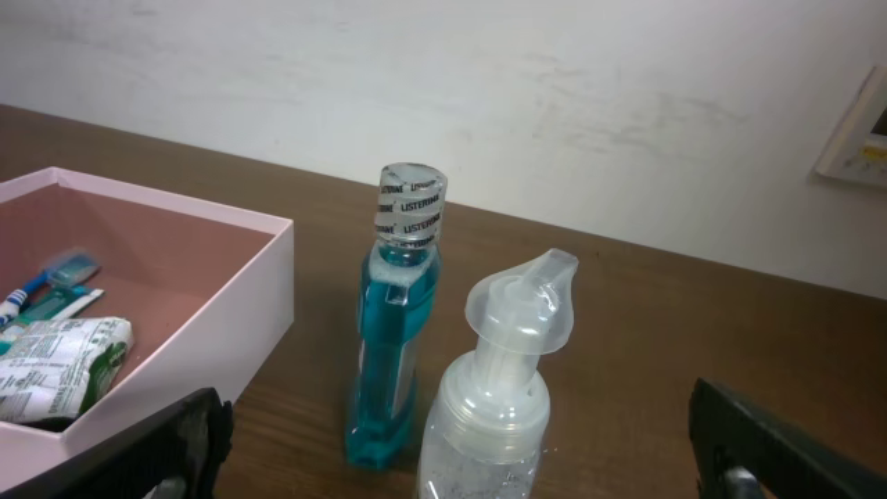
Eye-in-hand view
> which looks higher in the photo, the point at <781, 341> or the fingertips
the point at <781, 341>
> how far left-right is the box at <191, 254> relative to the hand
195 millimeters to the left
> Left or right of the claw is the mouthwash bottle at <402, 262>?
left
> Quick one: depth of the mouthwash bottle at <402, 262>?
212 millimeters
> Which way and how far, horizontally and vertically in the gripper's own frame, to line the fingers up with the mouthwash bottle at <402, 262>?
18 millimeters to the left, then 23 millimeters down
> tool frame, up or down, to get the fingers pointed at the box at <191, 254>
down
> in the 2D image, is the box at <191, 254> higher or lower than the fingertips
higher
